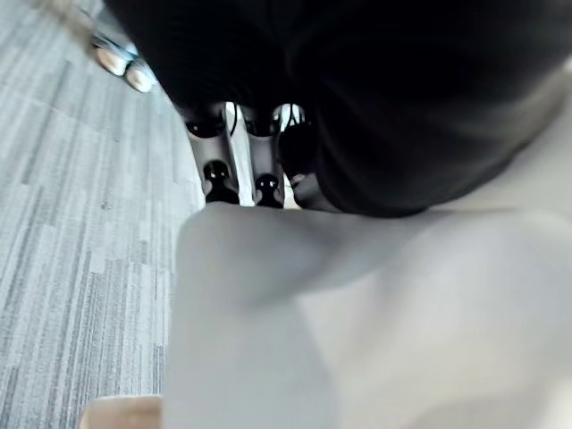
What's the range from the camera to the sheet near column 357, row 322, in centimetres?
6.9 centimetres
what is distance of the surface at column 271, row 310 to the camera
(Unit: centimetres)
6.9 centimetres
Need depth of the surface at column 110, row 75 from the camera. (Unit: centimetres)
105.4 centimetres
Please determine whether the surface at column 164, row 292 is closer to the camera than the surface at column 97, row 313.
no
In this picture, how far from the camera is the surface at column 437, row 225, in centimetres?
7.4 centimetres
How far back from the lens is the surface at column 358, row 334, in centimetres?
6.9 centimetres
Camera-to-surface at column 309, row 340 range, in centimetres?
6.9 centimetres
Using depth, how far is the sheet near column 357, row 322 from the surface at column 309, row 340, in centimetres?
1.3 centimetres
